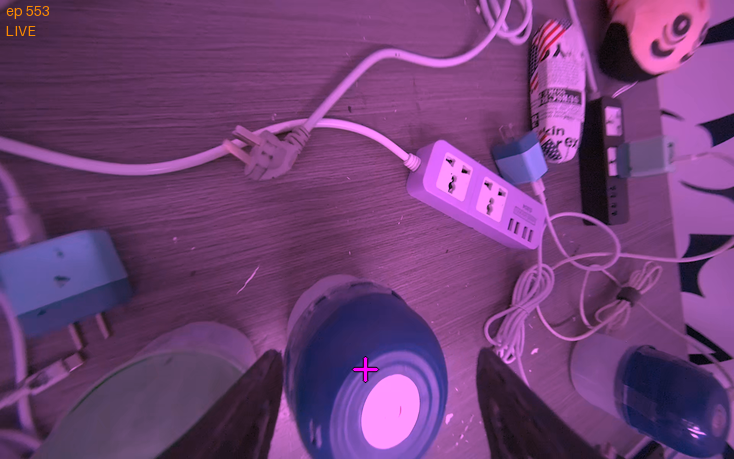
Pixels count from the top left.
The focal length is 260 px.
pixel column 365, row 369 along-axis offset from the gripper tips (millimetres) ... 11
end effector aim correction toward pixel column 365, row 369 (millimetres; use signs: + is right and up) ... [-4, -17]
